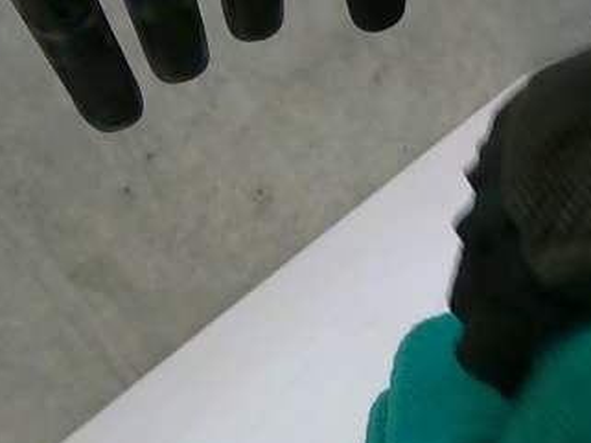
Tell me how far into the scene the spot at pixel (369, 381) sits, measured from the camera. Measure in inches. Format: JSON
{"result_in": 17.5}
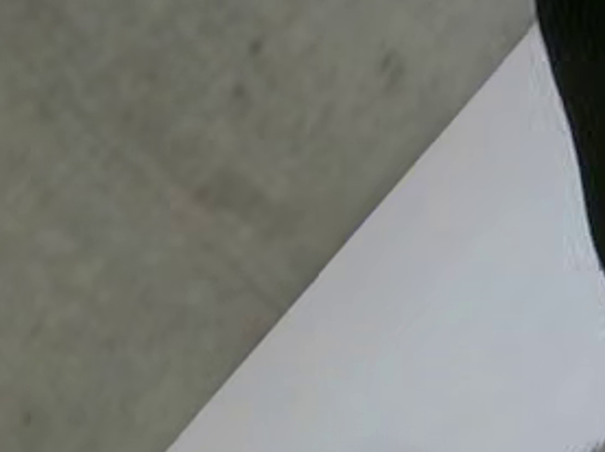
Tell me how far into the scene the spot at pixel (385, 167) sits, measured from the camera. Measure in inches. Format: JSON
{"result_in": 29.7}
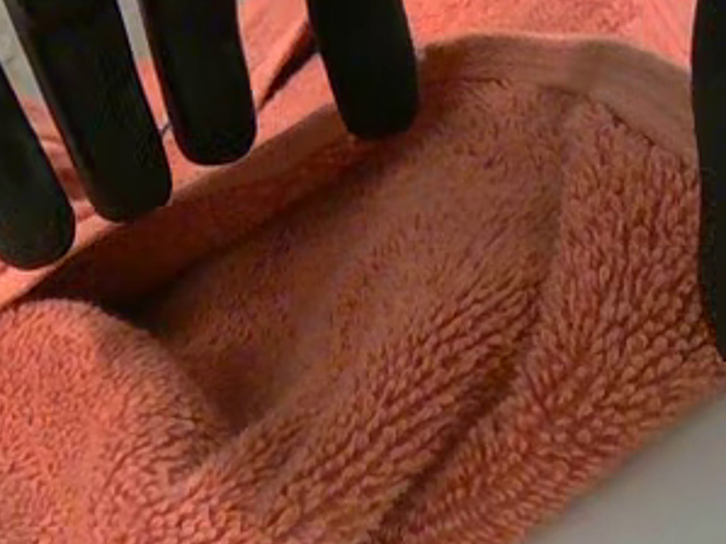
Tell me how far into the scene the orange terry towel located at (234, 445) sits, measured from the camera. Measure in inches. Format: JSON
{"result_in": 5.2}
